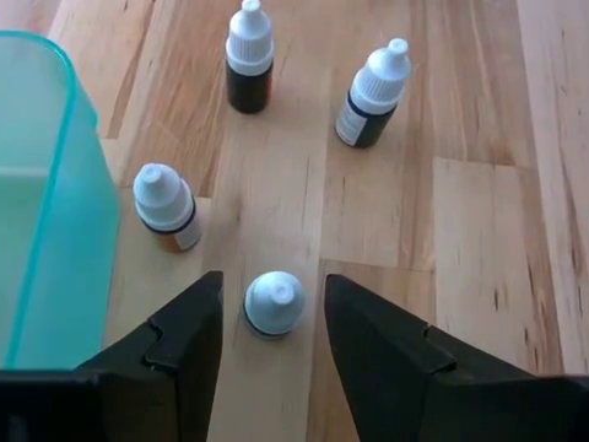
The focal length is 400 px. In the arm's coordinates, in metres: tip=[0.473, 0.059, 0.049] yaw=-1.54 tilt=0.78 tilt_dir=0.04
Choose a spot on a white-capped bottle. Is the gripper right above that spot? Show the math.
White-capped bottle: at (273, 302)
Spot straight below the gripper: (282, 294)
Gap right in the image ~ -0.003 m
Gap up in the image ~ -0.005 m
Image right, in the arm's axes = (cos(yaw), sin(yaw)) = (cos(-1.54), sin(-1.54)) = (0.031, -1.000)
Image up, in the arm's axes = (-sin(yaw), cos(yaw)) = (1.000, 0.031)
Move = gap right * image right + gap up * image up = -0.003 * (0.031, -1.000) + (-0.005) * (1.000, 0.031) = (-0.005, 0.003) m
Target = tip + move = (0.473, 0.059) + (-0.005, 0.003) = (0.468, 0.062) m
Length of the move = sqrt((-0.005)**2 + 0.003**2) = 0.006 m
Lined up (within 0.02 m)? 0.006 < 0.02, so yes
